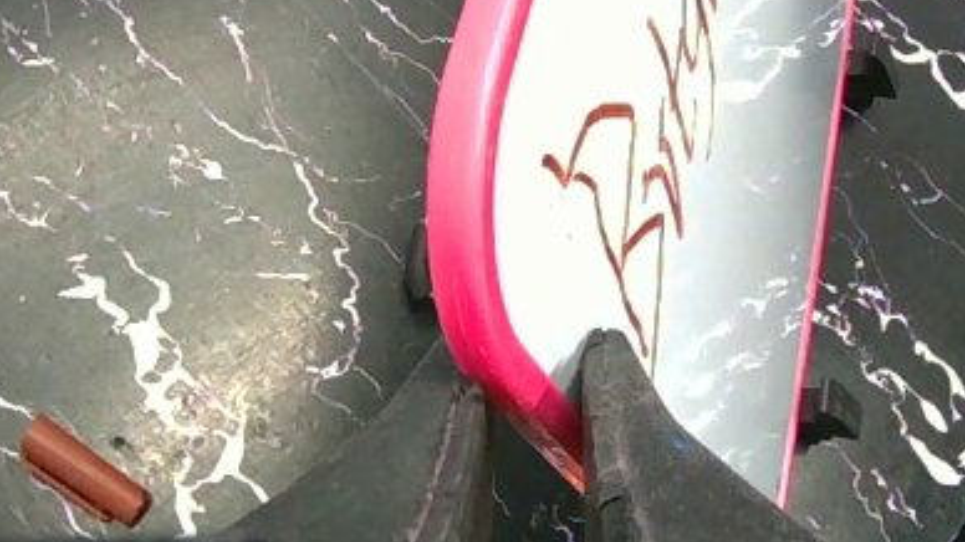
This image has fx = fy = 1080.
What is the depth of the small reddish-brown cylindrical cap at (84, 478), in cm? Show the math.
True size ~ 4.1 cm
Edges: (26, 434), (137, 518)
Apparent size = sqrt((137 - 26)**2 + (518 - 434)**2) = 139 px
Distance from the camera = focal length * true size / apparent size = 1080 * 4.1 / 139 = 31.9 cm
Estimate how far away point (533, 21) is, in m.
0.11
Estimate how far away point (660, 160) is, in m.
0.17
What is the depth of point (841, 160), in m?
0.45
